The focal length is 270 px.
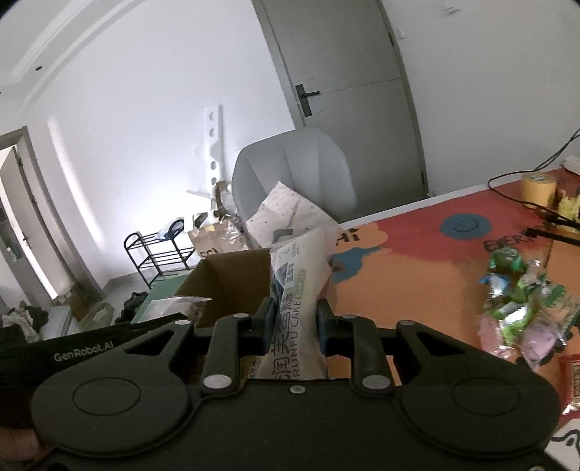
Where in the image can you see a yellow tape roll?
[538,187]

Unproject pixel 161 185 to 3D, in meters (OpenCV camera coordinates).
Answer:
(-1.070, -0.426, 1.936)

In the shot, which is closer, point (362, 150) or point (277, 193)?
point (277, 193)

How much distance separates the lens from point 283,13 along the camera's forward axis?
54.08 inches

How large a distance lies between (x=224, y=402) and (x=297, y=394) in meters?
0.016

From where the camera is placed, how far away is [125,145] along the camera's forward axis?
1778mm

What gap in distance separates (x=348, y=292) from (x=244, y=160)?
0.856 meters

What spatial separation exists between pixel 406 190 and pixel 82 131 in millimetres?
2823

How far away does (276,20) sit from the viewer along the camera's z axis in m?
1.398

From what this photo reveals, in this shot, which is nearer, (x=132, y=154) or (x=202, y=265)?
(x=202, y=265)

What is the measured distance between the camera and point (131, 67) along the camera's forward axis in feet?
4.917

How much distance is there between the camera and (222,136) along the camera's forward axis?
69.69 inches

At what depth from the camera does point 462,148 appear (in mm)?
1236

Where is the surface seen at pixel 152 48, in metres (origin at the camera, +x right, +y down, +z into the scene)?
(-1.092, -1.443, 1.450)

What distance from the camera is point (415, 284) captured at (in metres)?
0.328

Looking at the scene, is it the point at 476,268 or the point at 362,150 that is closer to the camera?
the point at 476,268

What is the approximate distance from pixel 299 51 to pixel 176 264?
192.0 cm

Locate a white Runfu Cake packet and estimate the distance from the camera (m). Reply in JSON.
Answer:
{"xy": [301, 290], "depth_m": 0.126}

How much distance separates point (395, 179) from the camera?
6.331ft
